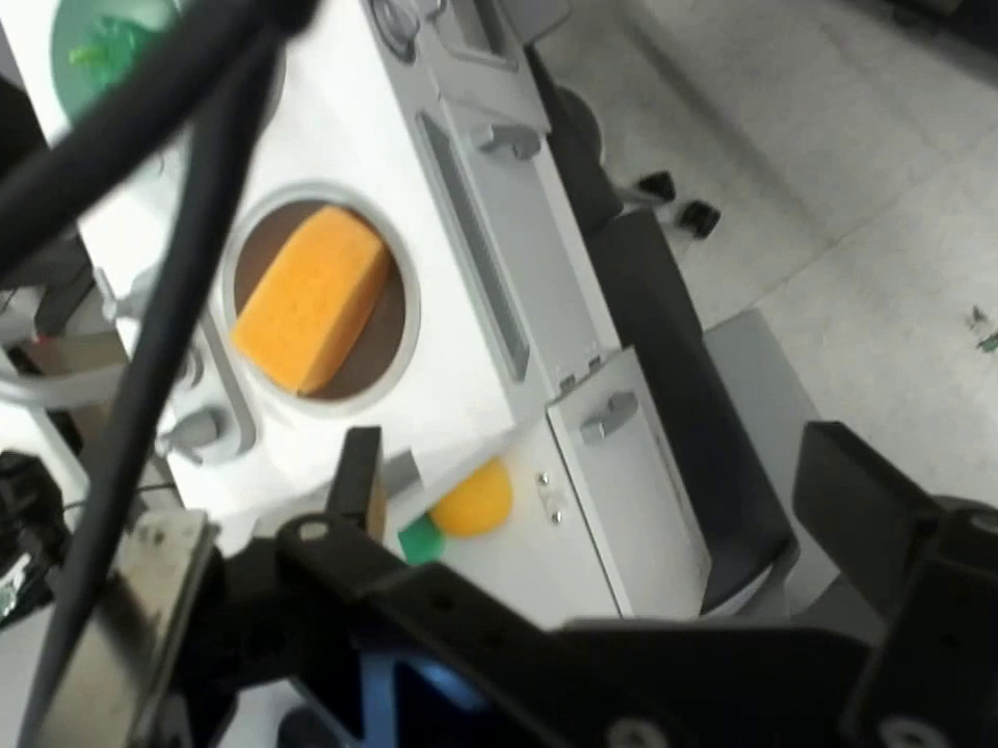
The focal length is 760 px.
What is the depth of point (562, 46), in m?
1.334
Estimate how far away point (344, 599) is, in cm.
9.6
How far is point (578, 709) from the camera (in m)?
0.072
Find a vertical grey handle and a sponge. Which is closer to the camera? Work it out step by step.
Vertical grey handle: pixel (607, 422), depth ≈ 61.4 cm
Sponge: pixel (307, 310), depth ≈ 48.8 cm
Comparison: 48.8 < 61.4
Closer to the camera: sponge
